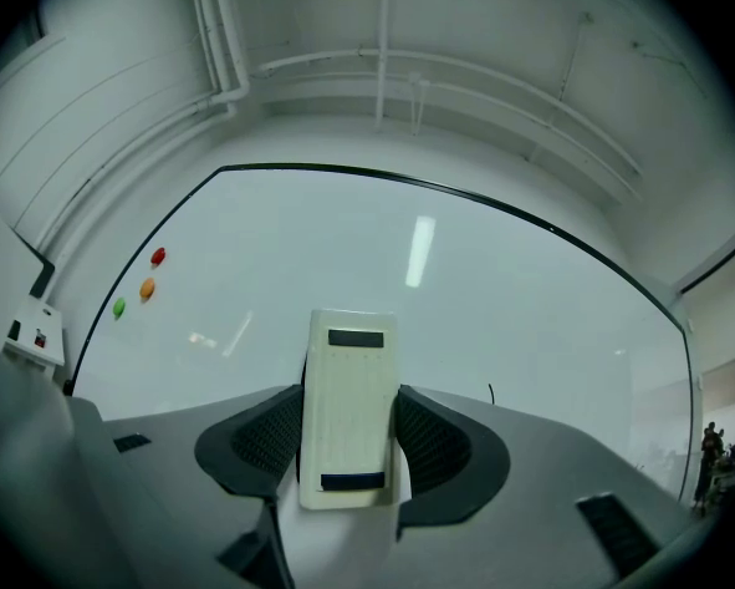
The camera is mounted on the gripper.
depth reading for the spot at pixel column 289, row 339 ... 13.7 centimeters.
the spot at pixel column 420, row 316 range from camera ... 14.4 centimeters.
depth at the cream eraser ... 9.6 centimeters.
